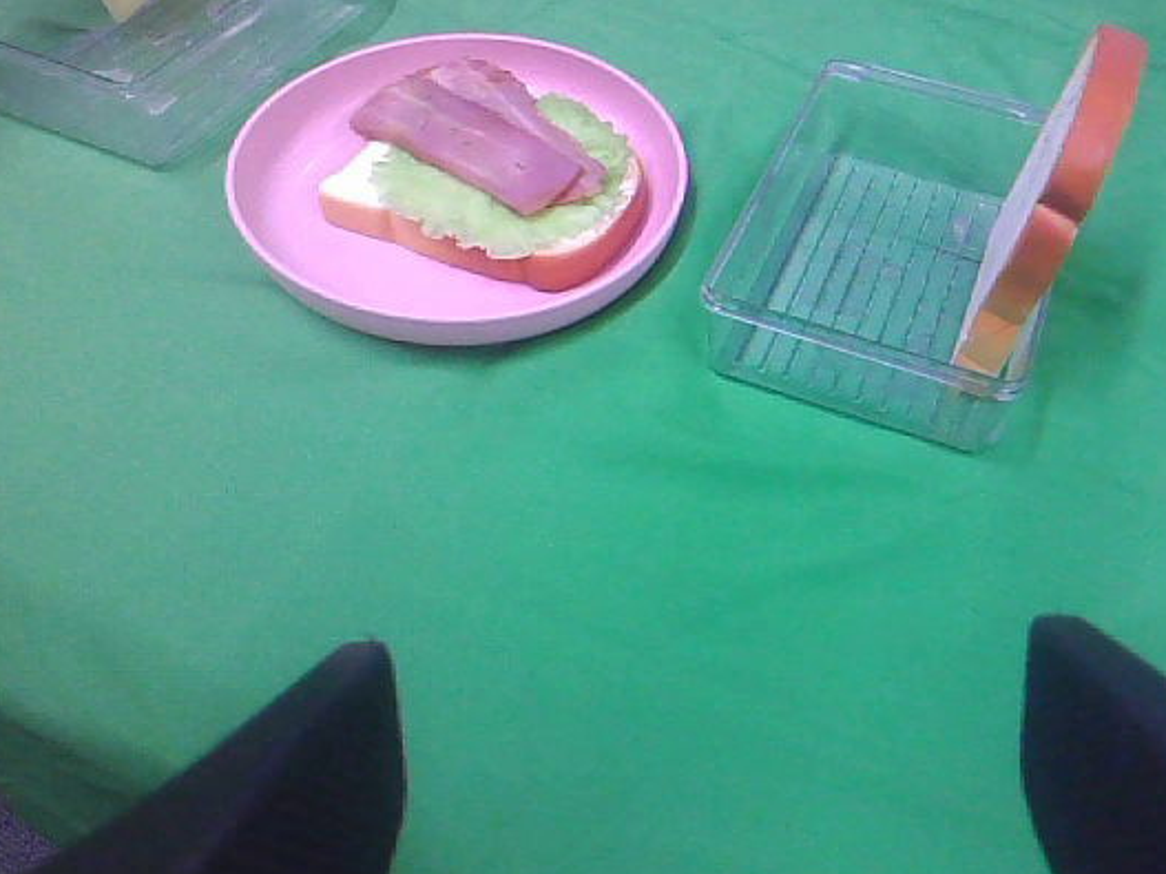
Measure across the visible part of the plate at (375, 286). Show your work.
Physical size ~ 20.3 cm
Edge pixels: (226, 189), (686, 189)
Size in pixels = 686 - 226 = 460 px
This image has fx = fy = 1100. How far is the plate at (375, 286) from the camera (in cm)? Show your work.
Distance from the camera = focal length * physical size / size in pixels = 1100 * 20.3 / 460 = 48.5 cm
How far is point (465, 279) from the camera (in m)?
0.50
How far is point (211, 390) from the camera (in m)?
0.45
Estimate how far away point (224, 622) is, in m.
0.38
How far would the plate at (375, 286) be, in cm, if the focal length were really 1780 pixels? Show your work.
Distance from the camera = focal length * physical size / size in pixels = 1780 * 20.3 / 460 = 78.6 cm
